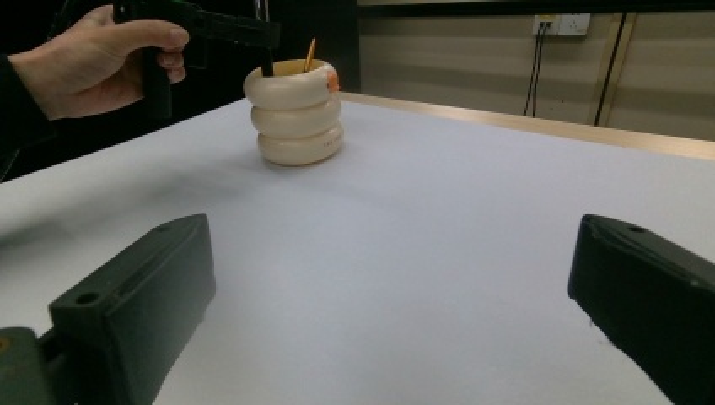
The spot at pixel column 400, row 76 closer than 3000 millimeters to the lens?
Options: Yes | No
Yes
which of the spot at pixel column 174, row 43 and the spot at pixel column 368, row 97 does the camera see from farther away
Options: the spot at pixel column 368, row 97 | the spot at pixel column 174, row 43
the spot at pixel column 368, row 97
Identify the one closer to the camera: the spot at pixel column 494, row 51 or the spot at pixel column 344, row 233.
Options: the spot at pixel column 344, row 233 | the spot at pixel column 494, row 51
the spot at pixel column 344, row 233
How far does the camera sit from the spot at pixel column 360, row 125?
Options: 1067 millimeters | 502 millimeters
502 millimeters
